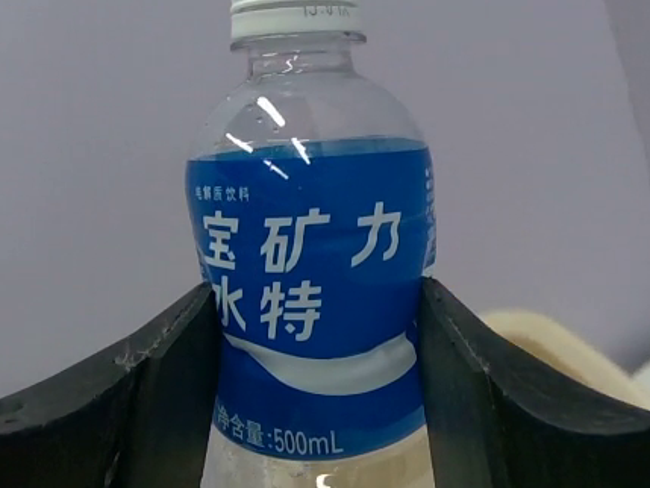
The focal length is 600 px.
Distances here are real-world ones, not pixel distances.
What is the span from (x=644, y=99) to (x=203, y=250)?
0.527m

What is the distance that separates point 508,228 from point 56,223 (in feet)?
1.260

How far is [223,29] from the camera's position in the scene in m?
0.427

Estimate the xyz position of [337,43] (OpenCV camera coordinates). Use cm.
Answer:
(0.3, -4.6, 13.4)

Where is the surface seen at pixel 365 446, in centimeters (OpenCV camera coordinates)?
(0.9, 4.3, 13.1)

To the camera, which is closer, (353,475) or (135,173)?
(353,475)

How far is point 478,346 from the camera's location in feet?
0.325

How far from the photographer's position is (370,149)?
12.2 centimetres

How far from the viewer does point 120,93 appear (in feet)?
1.376

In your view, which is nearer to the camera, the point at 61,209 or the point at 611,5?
the point at 61,209

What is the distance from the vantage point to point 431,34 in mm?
477

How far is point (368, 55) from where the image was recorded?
46.7 centimetres

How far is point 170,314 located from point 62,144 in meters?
0.345

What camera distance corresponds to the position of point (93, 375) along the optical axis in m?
0.091

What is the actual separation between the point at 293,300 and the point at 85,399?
5.0 centimetres

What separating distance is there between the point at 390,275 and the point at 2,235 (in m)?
0.385

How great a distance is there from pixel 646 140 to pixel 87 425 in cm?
60.3

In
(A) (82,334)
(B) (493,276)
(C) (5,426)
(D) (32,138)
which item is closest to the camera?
(C) (5,426)

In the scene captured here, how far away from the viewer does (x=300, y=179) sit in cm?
11.8

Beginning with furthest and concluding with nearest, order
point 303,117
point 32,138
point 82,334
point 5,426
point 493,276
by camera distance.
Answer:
point 493,276 > point 82,334 > point 32,138 > point 303,117 > point 5,426

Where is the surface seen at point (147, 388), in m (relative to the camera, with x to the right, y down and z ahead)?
(-0.027, 0.022, 0.094)

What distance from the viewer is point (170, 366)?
10.5 cm
